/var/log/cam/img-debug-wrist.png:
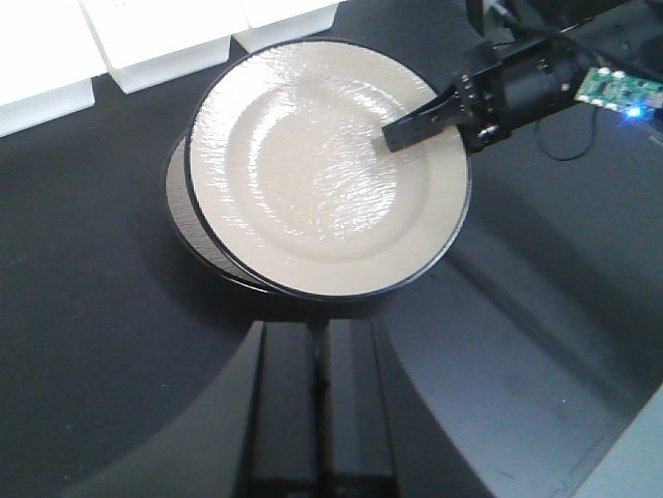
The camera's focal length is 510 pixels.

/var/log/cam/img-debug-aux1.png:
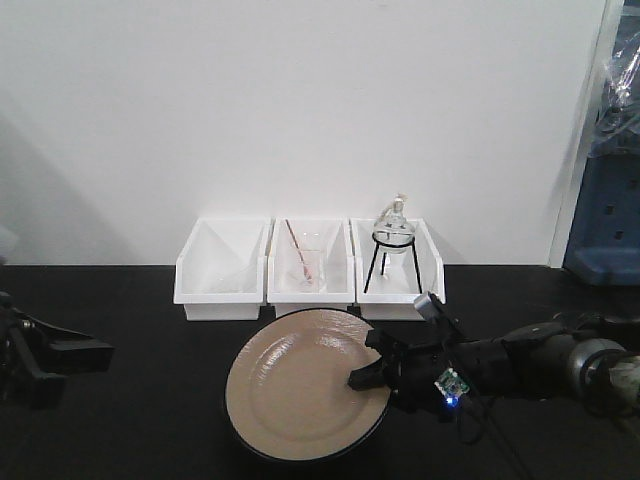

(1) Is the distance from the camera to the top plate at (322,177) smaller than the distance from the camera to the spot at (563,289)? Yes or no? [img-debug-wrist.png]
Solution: Yes.
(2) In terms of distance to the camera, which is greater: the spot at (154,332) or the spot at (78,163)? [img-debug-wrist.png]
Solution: The spot at (78,163).
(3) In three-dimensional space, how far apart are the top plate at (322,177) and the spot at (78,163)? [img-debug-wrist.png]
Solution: 25.8 cm.
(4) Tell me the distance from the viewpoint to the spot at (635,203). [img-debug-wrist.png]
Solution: 56.3 cm.
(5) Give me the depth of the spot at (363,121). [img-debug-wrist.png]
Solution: 43.3 cm.
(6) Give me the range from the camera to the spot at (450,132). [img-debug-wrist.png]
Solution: 41.6 cm.
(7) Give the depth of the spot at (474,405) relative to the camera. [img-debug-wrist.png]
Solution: 40.8 cm.
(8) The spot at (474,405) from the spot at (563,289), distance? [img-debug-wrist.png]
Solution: 15.5 cm.
